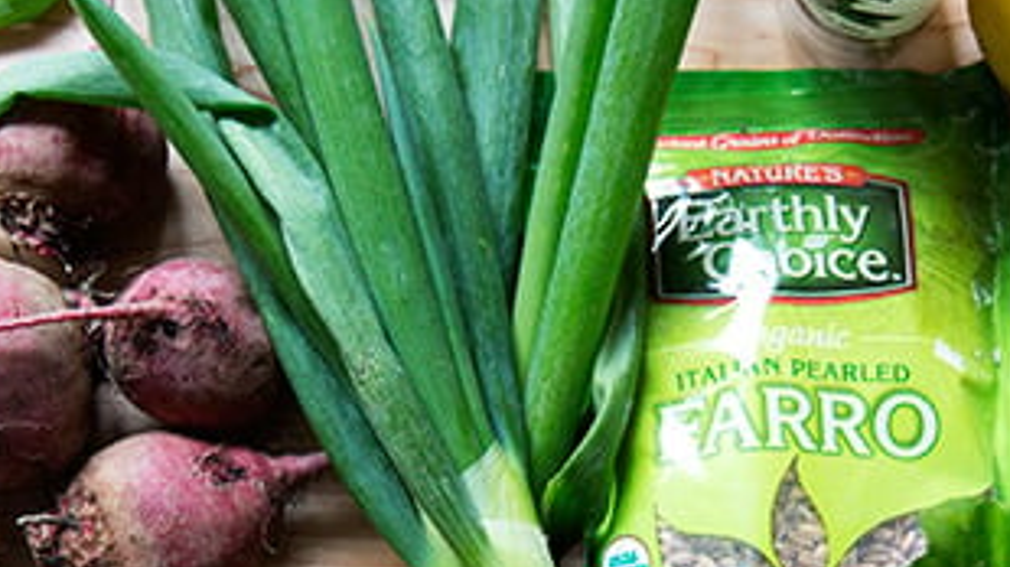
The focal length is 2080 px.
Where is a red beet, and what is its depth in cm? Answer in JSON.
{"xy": [164, 523], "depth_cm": 58.7}
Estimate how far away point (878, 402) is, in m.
0.612
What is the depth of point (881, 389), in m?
0.613
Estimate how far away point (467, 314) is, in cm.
59.8
